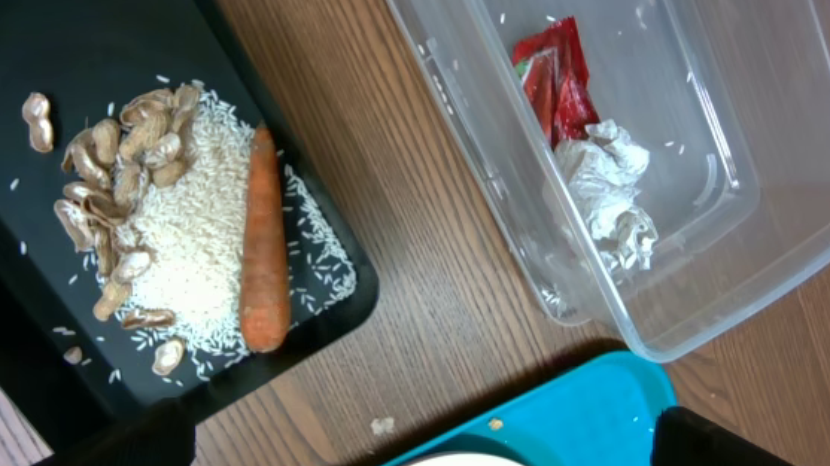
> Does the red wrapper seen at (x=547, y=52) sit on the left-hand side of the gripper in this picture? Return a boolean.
False
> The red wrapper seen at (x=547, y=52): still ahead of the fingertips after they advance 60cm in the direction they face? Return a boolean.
False
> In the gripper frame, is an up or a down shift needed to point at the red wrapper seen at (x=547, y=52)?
It's up in the gripper's frame.
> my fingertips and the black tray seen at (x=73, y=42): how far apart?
The gap is 28.5cm.
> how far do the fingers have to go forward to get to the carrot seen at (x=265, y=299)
15.5cm in the pointing direction.
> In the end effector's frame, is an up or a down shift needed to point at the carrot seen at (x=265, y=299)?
The gripper should go down.
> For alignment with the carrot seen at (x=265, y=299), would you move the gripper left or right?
Left, judging by the image.
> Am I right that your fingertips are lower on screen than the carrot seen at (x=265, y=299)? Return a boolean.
True.
